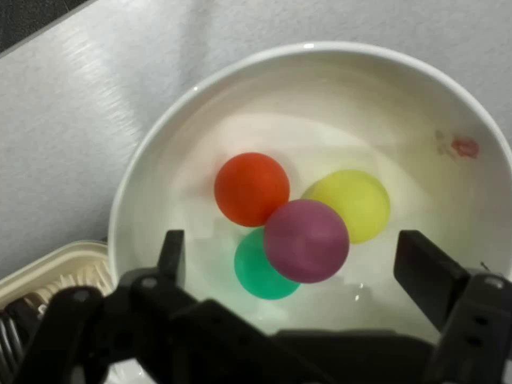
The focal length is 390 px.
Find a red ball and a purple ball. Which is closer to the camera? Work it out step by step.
Red ball: at (252, 190), depth ≈ 21.2 cm
Purple ball: at (308, 243), depth ≈ 18.1 cm
Depths: 18.1 < 21.2
Closer: purple ball
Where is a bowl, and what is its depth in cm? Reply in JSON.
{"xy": [340, 80], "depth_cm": 17.2}
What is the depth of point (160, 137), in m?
0.160
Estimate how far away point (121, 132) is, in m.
0.231
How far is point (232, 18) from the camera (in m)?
0.213
